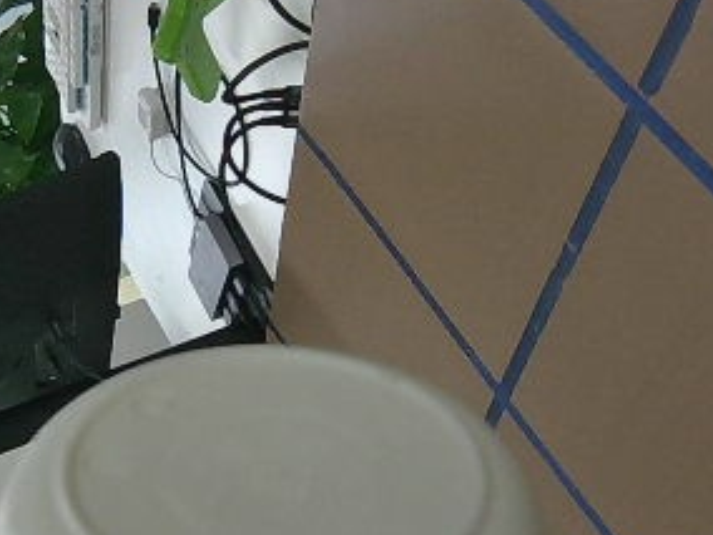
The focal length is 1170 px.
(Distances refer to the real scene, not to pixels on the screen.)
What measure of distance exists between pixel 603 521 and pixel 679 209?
8.50 inches

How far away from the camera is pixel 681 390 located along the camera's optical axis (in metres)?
0.550

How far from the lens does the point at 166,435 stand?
0.434 feet

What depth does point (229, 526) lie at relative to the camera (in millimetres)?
123

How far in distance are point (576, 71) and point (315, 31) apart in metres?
0.241

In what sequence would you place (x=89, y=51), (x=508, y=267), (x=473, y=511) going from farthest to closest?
(x=89, y=51), (x=508, y=267), (x=473, y=511)

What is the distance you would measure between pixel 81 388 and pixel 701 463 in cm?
71.8

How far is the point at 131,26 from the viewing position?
4.096 ft

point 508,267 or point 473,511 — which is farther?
point 508,267

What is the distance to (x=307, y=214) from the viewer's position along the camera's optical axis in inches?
33.04

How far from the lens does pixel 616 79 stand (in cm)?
51.0

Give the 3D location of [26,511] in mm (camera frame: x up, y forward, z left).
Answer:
(-27, 125, 36)

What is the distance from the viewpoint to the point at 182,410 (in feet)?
0.445

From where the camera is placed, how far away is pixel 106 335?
118.4cm

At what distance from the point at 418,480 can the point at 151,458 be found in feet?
0.097

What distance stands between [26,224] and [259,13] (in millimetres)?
266

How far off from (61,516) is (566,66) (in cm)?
44.5

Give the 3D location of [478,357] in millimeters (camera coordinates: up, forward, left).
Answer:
(-53, 701, -71)

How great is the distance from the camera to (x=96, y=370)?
4.028 ft

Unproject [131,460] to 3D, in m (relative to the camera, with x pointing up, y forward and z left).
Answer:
(-0.022, 0.129, 0.025)

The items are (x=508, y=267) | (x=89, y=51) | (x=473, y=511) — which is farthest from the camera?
(x=89, y=51)
